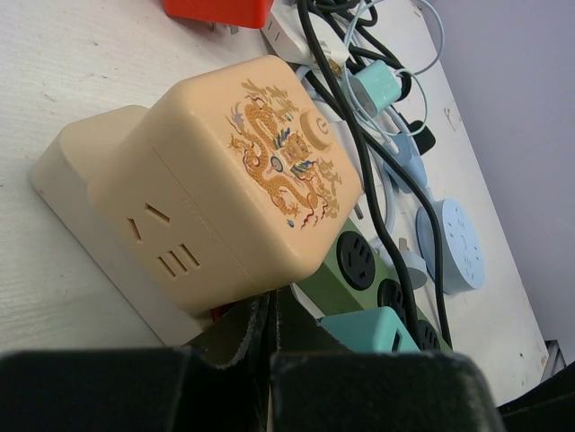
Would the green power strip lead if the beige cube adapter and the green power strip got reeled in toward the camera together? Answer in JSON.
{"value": "no"}
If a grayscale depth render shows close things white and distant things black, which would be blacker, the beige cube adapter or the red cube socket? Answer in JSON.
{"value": "the red cube socket"}
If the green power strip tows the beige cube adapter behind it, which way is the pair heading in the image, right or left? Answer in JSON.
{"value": "right"}
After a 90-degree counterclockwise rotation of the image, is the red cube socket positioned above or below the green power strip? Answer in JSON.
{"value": "below"}
